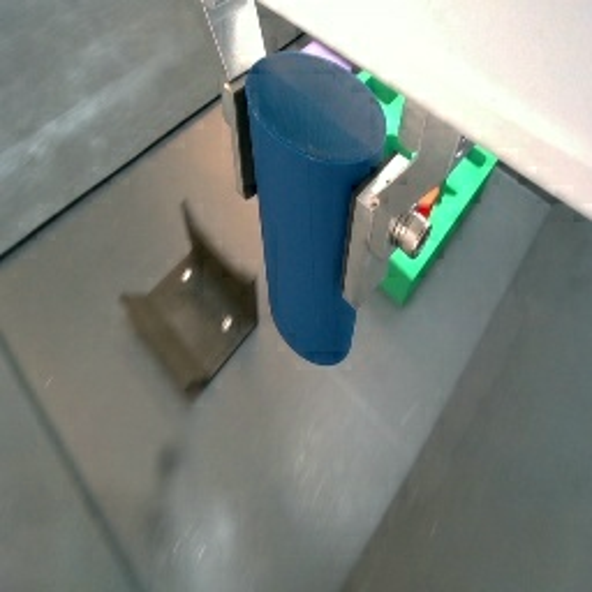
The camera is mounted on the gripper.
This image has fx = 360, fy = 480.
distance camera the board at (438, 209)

461 mm

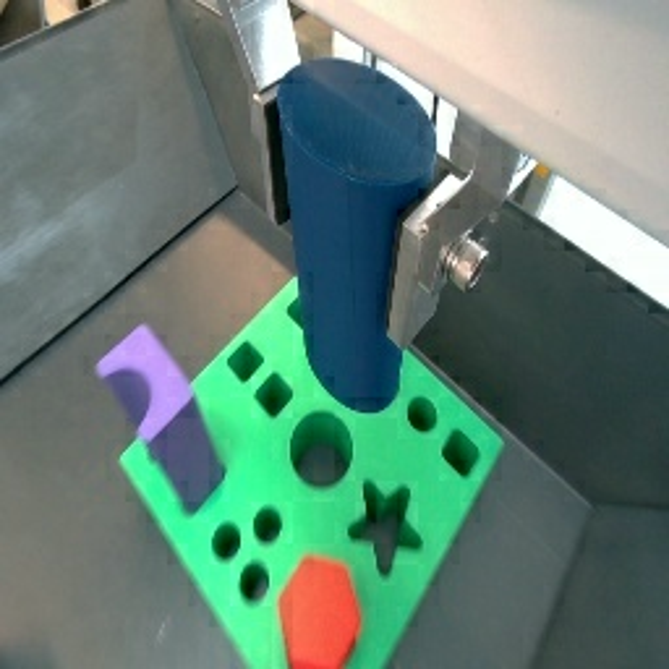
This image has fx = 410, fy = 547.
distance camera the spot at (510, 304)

360 mm

